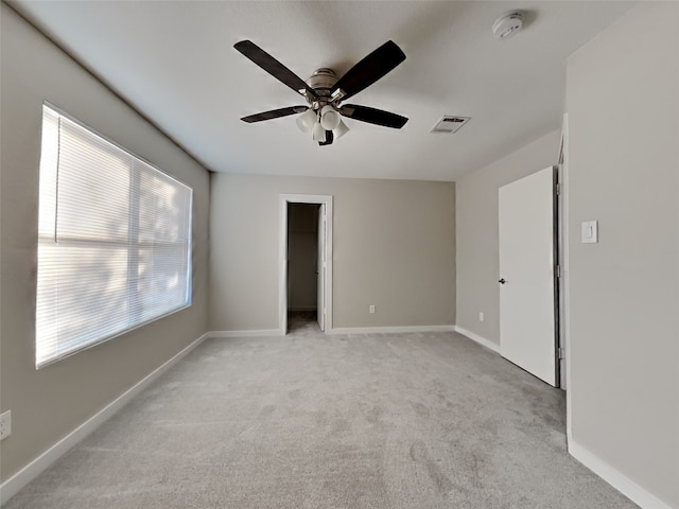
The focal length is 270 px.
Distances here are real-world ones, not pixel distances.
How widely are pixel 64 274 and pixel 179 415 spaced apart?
1.22m

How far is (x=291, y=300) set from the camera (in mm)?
6246

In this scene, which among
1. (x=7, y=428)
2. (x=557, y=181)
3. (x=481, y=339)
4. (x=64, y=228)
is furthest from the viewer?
(x=481, y=339)

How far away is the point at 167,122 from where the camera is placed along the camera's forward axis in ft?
7.99

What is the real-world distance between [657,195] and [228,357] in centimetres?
363

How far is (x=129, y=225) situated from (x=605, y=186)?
3210 millimetres

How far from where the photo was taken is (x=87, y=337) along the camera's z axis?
177 centimetres

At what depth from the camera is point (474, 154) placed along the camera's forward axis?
3180 mm

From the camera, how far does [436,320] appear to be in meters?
4.34

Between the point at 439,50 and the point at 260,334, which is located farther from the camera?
the point at 260,334

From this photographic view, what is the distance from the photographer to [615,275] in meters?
1.37

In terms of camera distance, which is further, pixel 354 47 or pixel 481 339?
pixel 481 339

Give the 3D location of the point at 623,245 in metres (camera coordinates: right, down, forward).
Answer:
(1.41, -0.04, 1.34)

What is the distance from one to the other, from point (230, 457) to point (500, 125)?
10.7 ft

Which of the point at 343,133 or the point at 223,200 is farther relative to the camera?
the point at 223,200

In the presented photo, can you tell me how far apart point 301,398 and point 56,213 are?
205 cm

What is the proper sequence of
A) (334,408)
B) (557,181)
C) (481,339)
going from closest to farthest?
(334,408)
(557,181)
(481,339)

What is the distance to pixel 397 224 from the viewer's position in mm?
4297

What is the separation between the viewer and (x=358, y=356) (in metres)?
3.18

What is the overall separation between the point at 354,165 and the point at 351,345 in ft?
7.83

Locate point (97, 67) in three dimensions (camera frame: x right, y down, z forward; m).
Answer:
(-1.54, -1.19, 1.72)

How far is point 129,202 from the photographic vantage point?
7.22ft

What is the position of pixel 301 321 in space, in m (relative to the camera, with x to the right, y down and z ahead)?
(-0.69, 1.24, 4.98)
